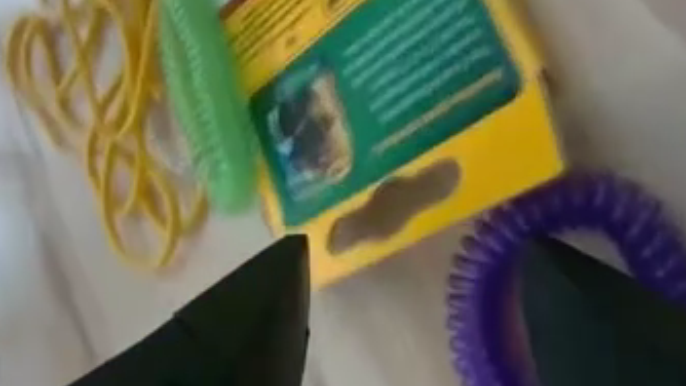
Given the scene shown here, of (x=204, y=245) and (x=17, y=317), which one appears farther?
(x=17, y=317)

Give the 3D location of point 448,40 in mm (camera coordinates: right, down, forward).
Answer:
(19, -27, 115)

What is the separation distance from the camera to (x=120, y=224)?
0.680 ft

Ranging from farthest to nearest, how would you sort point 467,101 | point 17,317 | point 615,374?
point 17,317 > point 467,101 > point 615,374

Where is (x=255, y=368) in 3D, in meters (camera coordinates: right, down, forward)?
(-0.009, 0.018, 0.072)

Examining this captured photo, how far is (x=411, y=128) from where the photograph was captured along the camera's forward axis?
0.121 metres

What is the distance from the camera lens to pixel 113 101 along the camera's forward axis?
8.18 inches

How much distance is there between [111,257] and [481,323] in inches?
5.35

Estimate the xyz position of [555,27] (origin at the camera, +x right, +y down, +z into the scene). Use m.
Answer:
(0.037, -0.029, 0.113)

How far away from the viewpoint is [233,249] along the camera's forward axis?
0.565 feet

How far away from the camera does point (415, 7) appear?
0.120 m

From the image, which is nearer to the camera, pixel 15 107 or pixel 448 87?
pixel 448 87

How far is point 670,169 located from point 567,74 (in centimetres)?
2.3

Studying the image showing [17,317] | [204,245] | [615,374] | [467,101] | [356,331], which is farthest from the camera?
[17,317]

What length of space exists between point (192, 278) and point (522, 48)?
0.115 m

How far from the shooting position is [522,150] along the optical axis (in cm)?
10.6

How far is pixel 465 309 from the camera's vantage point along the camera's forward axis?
11.9cm

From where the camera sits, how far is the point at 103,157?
0.692 feet

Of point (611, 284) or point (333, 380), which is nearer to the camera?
point (611, 284)

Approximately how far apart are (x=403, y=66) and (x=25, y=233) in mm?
189

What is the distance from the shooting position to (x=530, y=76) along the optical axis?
10.5cm

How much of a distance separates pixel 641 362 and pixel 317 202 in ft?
0.253

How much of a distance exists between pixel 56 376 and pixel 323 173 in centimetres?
15.4
